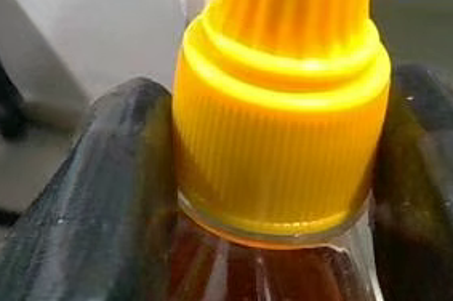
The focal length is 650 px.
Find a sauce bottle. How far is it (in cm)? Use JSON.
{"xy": [280, 90], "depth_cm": 7.2}
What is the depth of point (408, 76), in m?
0.086
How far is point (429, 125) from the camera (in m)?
0.075
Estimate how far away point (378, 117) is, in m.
0.079
